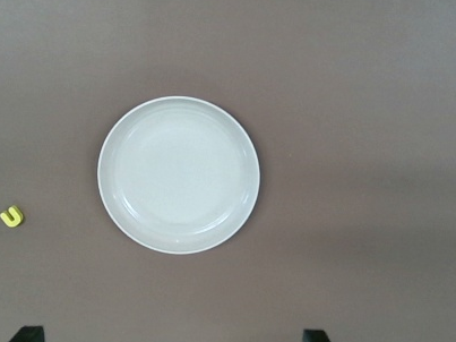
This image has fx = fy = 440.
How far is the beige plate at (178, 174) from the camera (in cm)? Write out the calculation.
Physical span ≈ 20.0 cm
Opposite edges: (97, 175), (260, 175)
Apparent span = 260 - 97 = 163 px
Distance from the camera = focal length · physical span / apparent span = 440 · 20.0 / 163 = 54.0 cm
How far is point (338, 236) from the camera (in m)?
0.573
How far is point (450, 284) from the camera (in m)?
0.584
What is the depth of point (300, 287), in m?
0.593
